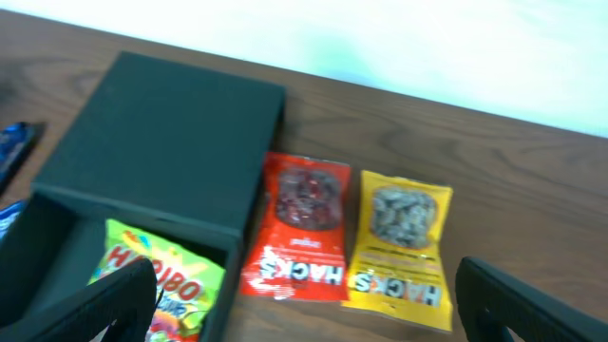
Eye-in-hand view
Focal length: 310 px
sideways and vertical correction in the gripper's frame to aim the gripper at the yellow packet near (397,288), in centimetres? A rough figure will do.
right: 10 cm, down: 18 cm
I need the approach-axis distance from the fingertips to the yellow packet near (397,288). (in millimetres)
176 mm
